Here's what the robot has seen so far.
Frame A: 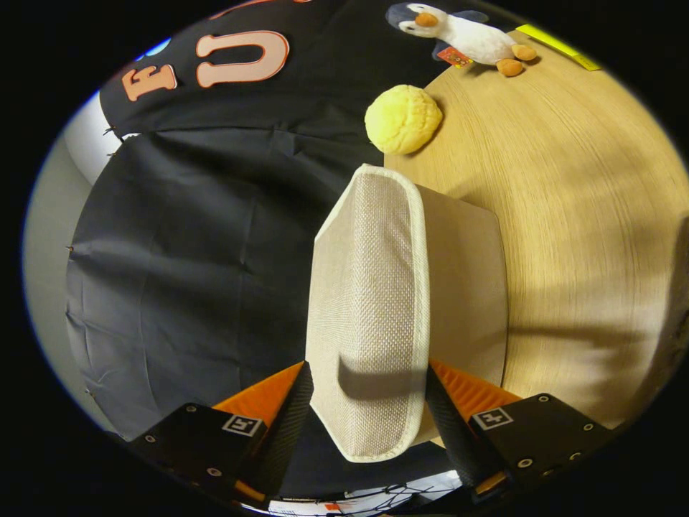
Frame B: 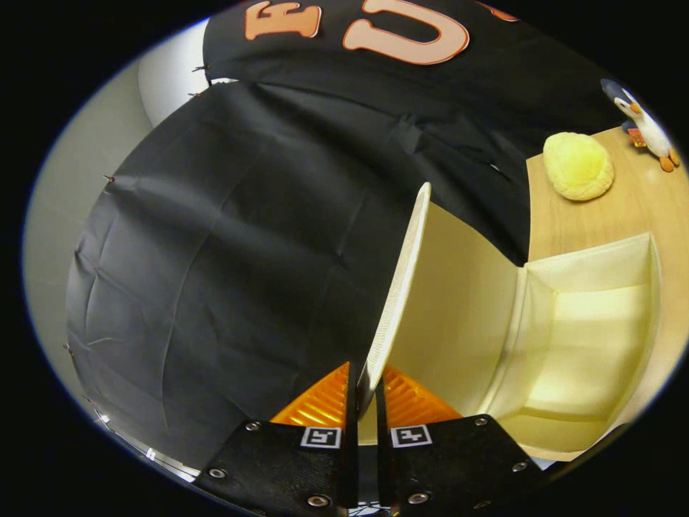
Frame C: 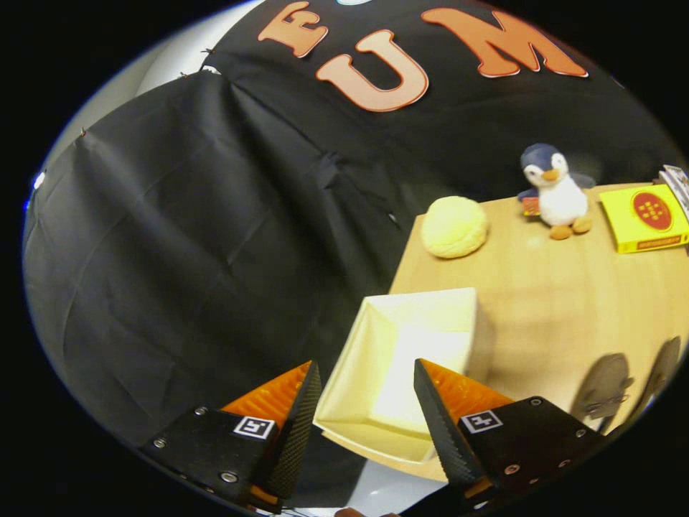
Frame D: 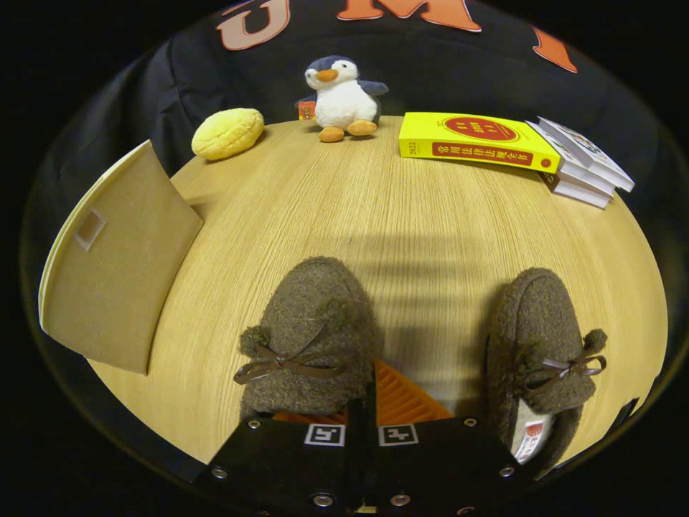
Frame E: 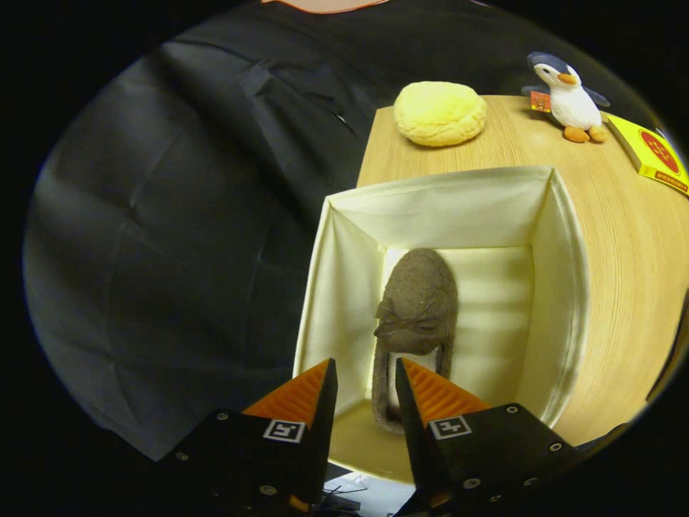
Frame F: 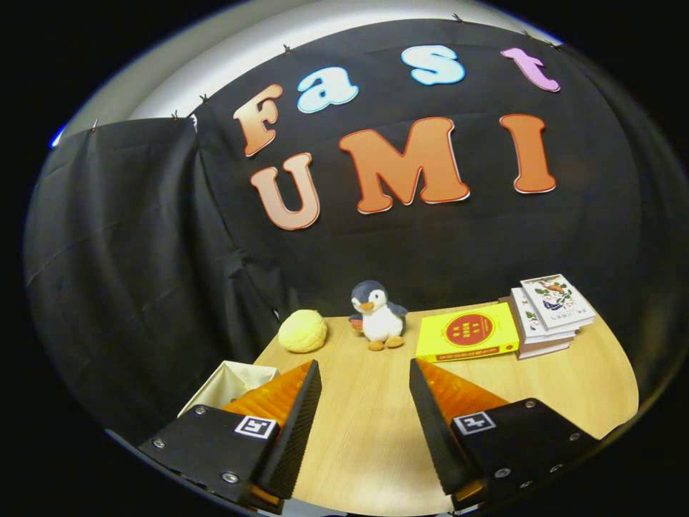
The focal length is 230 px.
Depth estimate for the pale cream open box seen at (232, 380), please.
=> Approx. 503 mm
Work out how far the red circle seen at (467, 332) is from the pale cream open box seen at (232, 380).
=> Approx. 636 mm
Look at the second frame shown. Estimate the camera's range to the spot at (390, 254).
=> Approx. 658 mm
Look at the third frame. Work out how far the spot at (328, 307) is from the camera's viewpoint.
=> Approx. 812 mm
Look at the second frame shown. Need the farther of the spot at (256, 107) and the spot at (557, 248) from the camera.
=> The spot at (256, 107)
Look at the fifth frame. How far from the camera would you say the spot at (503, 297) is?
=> Approx. 234 mm
